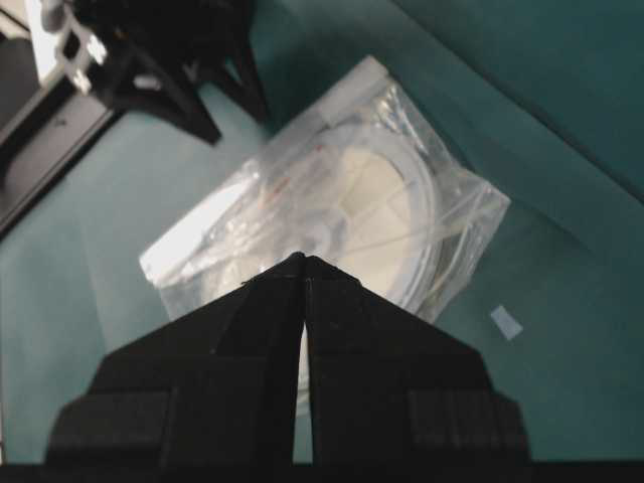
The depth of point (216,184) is 51 cm.
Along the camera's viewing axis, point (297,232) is 42 cm out.
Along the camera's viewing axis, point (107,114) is 65 cm out.
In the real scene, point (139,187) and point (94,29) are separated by 23 cm, point to point.
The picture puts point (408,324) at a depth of 10 cm.
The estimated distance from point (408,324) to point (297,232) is 33 cm.
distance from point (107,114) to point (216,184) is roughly 21 cm
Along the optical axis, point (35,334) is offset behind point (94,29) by 21 cm.
